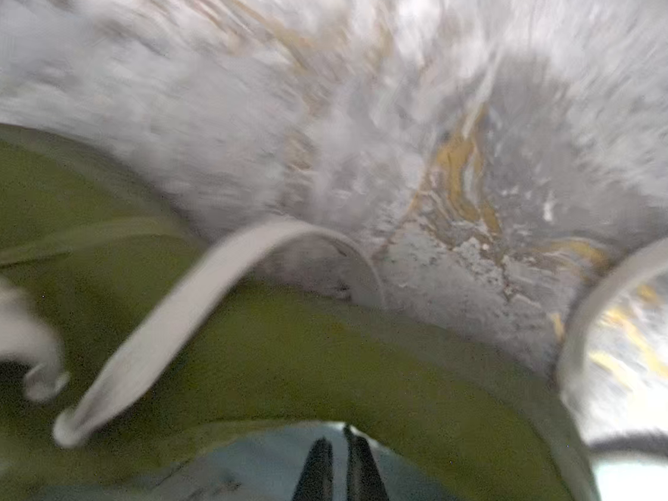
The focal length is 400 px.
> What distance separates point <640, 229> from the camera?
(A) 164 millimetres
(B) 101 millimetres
(B) 101 millimetres
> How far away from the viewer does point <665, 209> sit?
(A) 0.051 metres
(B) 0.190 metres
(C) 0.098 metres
(C) 0.098 metres
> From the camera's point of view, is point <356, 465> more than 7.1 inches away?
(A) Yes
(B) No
(B) No
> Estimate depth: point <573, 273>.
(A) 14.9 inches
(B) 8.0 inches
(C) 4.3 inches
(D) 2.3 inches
(C) 4.3 inches
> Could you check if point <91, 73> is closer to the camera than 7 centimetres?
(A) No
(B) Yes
(A) No
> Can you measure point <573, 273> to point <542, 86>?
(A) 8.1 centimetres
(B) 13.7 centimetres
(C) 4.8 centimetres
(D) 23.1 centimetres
(C) 4.8 centimetres
